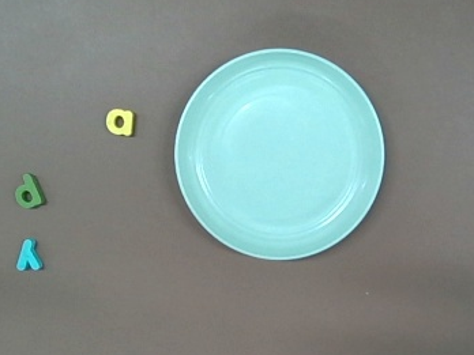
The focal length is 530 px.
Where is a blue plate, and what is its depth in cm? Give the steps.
Pixel: (279, 142)
Edge pixels: (279, 49), (279, 259)
Apparent span = 259 - 49 = 210 px
Actual span ≈ 19.9 cm
Distance = focal length × actual span / apparent span = 530 × 19.9 / 210 = 50.2 cm
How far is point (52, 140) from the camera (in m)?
0.524
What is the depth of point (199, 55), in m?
0.505
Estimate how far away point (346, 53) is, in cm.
50.4
